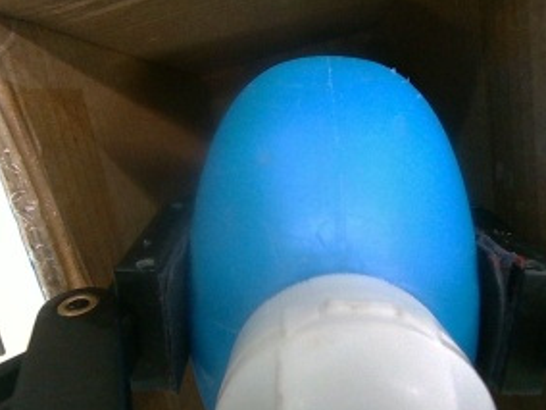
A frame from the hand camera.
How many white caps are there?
There is one white cap.
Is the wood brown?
Yes, it's brown.
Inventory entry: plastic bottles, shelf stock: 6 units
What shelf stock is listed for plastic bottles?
6 units
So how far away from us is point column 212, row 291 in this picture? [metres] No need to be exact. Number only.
0.08
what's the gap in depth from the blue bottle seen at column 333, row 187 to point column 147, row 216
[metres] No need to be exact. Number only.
0.04
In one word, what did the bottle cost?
Unknown
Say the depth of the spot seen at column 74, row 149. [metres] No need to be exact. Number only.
0.09
